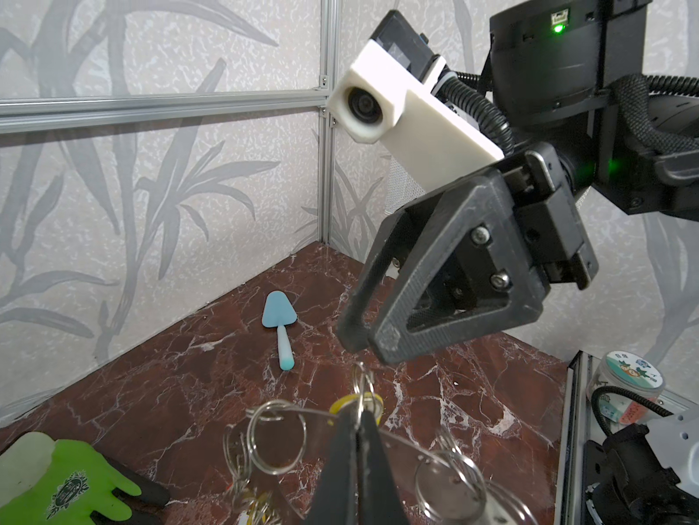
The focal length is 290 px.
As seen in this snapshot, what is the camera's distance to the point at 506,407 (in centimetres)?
52.4

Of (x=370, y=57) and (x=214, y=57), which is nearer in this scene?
(x=370, y=57)

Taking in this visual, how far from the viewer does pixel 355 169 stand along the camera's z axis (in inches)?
32.05

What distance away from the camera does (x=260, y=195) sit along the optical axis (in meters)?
0.727

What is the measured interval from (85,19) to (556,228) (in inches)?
23.03

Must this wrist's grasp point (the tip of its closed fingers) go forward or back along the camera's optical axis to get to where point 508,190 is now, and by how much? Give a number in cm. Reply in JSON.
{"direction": "forward", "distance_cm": 3.6}

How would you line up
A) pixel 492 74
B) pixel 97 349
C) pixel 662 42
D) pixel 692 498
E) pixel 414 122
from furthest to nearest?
pixel 97 349 → pixel 662 42 → pixel 692 498 → pixel 492 74 → pixel 414 122

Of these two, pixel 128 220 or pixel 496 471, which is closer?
pixel 496 471

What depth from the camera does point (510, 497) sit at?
41.3cm

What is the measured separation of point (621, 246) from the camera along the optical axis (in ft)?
1.725

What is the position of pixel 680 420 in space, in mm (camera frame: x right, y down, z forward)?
(362, 161, 312)

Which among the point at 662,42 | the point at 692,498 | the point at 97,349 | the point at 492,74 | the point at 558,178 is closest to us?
the point at 558,178

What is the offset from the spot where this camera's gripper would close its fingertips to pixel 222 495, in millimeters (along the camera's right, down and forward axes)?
(-170, 240, 303)

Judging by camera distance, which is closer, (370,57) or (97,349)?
(370,57)

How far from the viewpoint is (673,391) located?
22.15 inches

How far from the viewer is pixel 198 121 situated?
0.549 meters

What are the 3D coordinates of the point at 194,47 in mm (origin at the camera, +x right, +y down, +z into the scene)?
(-261, -340, 502)

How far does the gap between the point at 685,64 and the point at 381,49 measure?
56.9 cm

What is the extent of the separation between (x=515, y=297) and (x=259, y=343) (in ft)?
1.806

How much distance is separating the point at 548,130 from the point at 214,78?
1.890 feet

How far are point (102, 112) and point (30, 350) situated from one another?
0.360 m

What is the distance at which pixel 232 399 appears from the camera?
0.504 meters

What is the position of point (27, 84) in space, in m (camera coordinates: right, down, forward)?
(-0.399, -0.207, 0.375)

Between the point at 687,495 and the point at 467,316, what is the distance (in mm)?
389

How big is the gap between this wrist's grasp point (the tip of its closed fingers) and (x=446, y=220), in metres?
0.083

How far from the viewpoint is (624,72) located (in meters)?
0.153

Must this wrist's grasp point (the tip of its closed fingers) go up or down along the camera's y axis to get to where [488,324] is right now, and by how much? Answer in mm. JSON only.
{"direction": "up", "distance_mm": 25}
